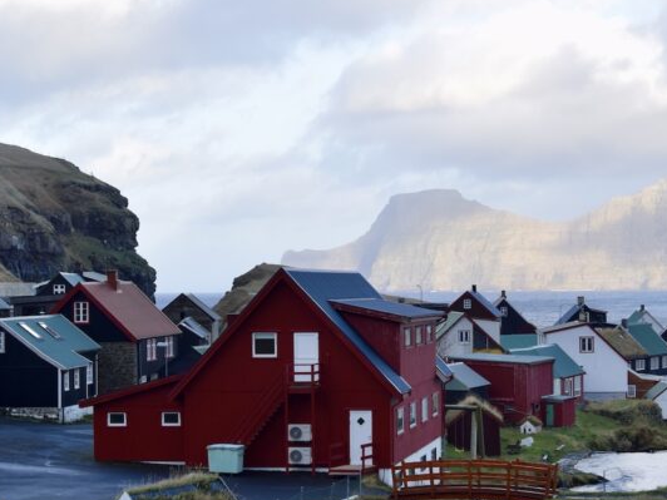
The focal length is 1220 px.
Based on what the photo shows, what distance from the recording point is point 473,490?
1622 inches

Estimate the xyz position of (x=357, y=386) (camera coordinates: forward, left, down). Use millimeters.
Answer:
(47603, -958, 5351)

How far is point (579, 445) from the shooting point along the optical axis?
7656 cm

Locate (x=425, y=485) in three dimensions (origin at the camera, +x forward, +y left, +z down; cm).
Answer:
(4325, -329, 845)

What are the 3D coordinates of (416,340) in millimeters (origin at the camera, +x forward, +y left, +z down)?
(51814, -3557, 3856)

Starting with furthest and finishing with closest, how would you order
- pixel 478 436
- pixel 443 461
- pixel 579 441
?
pixel 579 441
pixel 478 436
pixel 443 461

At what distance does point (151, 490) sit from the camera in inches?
1037

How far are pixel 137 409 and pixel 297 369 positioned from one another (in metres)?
7.29

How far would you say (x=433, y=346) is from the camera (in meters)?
54.3

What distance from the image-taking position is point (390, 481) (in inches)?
1841

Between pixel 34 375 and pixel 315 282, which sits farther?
pixel 34 375

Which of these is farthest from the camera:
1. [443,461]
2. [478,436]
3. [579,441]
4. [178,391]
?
[579,441]

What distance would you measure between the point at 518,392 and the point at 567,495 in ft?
117

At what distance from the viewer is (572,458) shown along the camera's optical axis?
7113cm

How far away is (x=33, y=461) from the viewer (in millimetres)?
49857

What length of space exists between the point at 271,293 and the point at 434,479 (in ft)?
34.5

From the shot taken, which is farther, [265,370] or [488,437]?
[488,437]

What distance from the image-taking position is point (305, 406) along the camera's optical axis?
157 feet

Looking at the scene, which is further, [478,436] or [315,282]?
[478,436]

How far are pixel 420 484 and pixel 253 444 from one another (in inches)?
276

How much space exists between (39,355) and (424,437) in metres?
23.9

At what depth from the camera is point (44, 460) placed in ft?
165

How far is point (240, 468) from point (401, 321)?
858cm
